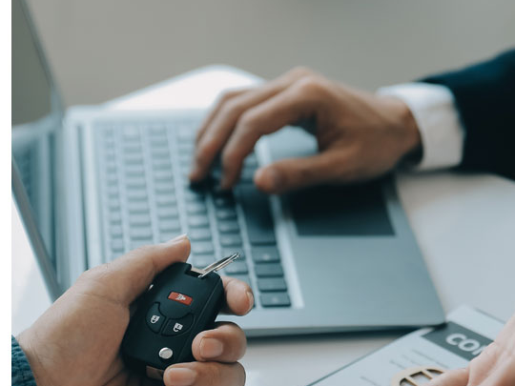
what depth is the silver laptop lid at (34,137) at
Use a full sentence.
Seen from the camera, the silver laptop lid at (34,137) lies at a depth of 754mm.
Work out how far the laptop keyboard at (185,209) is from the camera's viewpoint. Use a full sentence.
Measured from the camera, the laptop keyboard at (185,209) is 768mm away.
